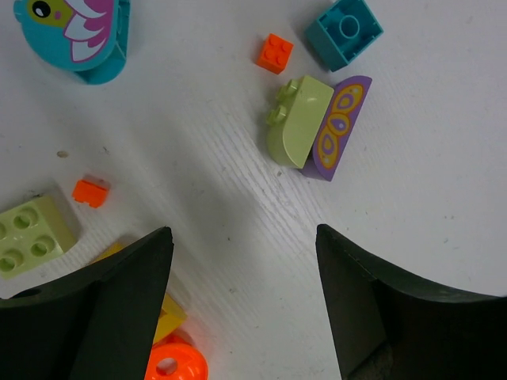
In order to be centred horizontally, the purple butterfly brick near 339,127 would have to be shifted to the left.
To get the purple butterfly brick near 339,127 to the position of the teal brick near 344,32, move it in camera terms 7 mm right, 61 mm up and 13 mm forward.
